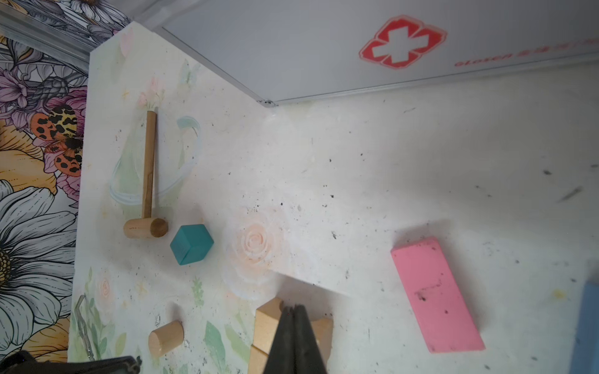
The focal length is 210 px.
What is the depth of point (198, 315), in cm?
25.9
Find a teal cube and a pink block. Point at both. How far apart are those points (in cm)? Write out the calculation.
Teal cube: pixel (192, 242), depth ≈ 23.0 cm
Pink block: pixel (450, 333), depth ≈ 12.3 cm
Offset across the image ≈ 20.5 cm
Depth offset = 23.0 - 12.3 = 10.7 cm
Distance = √(offset across the image² + depth offset²) = √(20.5² + 10.7²) = 23.1 cm
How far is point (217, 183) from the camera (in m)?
0.251
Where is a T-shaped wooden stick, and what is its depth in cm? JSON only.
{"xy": [142, 227], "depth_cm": 28.5}
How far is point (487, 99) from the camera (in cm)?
13.0
